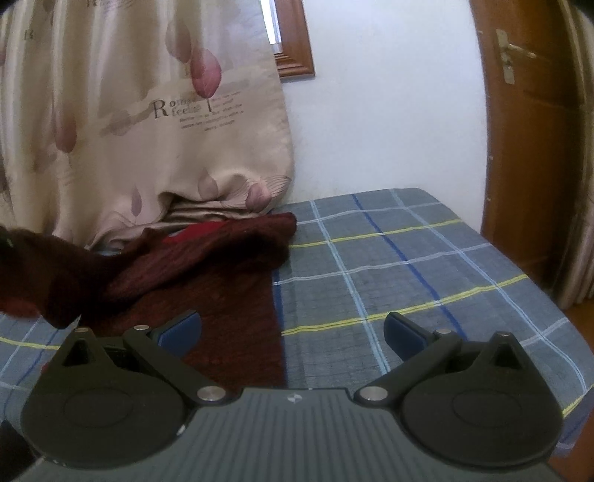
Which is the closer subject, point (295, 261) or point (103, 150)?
point (295, 261)

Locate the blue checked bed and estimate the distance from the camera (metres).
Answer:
(408,267), 0.400 metres

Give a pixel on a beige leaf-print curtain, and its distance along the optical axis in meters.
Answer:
(149, 130), 0.541 meters

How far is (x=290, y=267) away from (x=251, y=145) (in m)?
0.330

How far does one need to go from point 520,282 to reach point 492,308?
9.1 cm

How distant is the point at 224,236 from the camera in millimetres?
391

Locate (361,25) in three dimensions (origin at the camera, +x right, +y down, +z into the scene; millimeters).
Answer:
(164, -535, 496)

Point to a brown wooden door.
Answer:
[531,130]

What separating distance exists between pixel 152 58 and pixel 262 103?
0.285 m

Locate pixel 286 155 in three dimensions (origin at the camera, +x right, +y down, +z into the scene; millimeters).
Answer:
(-16, -210, 614)

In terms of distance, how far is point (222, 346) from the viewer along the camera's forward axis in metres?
0.296

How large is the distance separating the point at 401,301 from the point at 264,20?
651 mm

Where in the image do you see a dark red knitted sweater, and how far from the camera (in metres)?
[223, 289], 0.385 metres

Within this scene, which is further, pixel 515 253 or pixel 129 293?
pixel 515 253

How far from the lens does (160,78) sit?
18.28 inches

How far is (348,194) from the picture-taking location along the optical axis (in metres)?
0.677

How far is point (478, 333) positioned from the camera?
0.258 m

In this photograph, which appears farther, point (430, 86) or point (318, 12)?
point (430, 86)

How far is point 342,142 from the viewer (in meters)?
0.634

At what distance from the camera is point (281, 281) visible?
418 mm

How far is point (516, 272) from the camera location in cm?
33.2
